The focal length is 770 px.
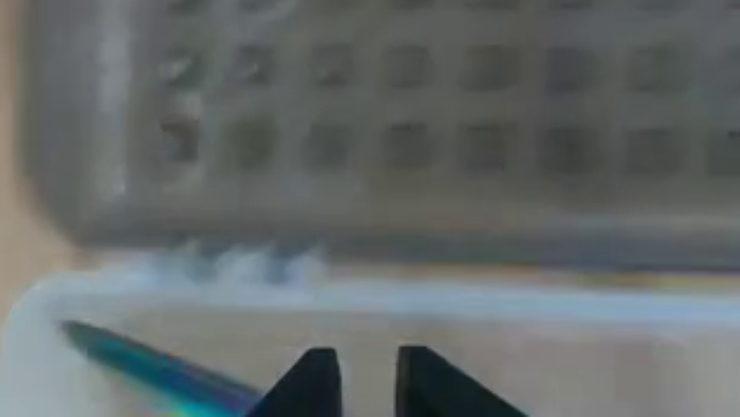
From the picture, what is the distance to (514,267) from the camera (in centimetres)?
16.5

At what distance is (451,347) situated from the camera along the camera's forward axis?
16.5 cm

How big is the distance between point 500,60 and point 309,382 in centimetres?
10.1

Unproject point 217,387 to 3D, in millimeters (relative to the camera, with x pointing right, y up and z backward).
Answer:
(-34, -40, -165)

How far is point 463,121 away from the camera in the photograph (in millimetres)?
168

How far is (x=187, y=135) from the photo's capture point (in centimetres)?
17.1

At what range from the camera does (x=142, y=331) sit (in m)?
0.169

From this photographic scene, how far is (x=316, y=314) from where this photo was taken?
16.7 centimetres

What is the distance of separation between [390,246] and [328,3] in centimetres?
5.5

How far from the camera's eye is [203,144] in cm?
17.1

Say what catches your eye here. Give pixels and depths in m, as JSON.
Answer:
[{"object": "bluish pen", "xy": [152, 378], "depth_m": 0.166}]

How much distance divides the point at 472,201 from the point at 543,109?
2.4 cm

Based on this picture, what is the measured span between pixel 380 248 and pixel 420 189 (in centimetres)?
1.5

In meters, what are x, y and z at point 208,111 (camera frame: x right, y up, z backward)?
(-0.036, 0.021, -0.171)

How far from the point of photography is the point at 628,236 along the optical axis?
16.5 cm
